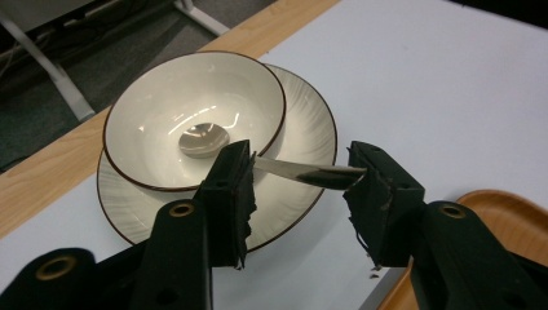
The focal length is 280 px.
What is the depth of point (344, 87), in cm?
27.4
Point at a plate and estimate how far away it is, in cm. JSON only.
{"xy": [305, 144], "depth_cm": 21.7}
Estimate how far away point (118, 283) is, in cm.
6.3
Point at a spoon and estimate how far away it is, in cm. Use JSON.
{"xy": [202, 141], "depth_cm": 21.4}
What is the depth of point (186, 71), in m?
0.21
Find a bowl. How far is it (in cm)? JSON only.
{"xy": [216, 87], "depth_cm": 21.4}
